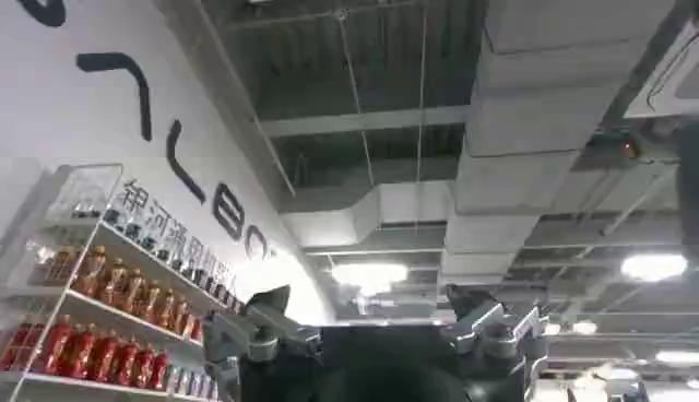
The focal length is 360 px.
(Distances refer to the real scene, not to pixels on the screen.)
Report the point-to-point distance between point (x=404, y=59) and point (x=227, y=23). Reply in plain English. distance from point (x=404, y=59) to point (x=227, y=23) is roughly 0.94 meters
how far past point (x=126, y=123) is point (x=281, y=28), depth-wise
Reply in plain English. The difference in camera distance, point (x=281, y=28) minus point (x=126, y=123), is 0.69 meters.
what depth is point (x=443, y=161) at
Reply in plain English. Point (x=443, y=161) sits 2.42 meters from the camera.
